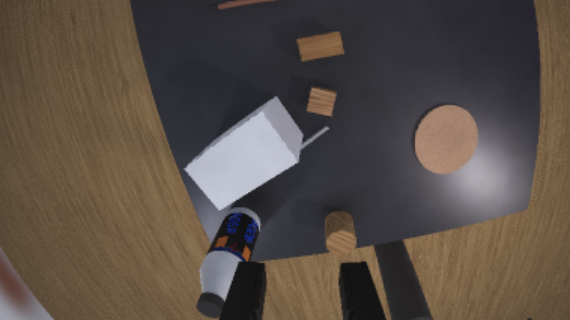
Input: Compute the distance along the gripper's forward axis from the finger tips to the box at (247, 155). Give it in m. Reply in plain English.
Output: The approach depth from the fingertips to the box at (247, 155) is about 0.175 metres.
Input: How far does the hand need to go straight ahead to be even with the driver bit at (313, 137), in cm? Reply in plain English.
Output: Looking down the gripper's axis, the fingertips are behind the driver bit at (313, 137) by 26.4 centimetres.
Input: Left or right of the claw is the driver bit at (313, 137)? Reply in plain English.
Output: To line up with the driver bit at (313, 137), the gripper must shift right.
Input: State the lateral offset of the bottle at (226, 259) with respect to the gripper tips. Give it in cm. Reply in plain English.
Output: The lateral offset of the bottle at (226, 259) from the gripper fingertips is 9.0 centimetres left.
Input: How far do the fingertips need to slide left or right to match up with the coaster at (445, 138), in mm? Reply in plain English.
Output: The side-to-side move that centers the gripper on the coaster at (445, 138) is 193 millimetres right.
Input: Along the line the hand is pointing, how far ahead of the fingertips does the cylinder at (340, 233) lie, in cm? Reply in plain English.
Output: The approach depth from the fingertips to the cylinder at (340, 233) is about 21.4 centimetres.
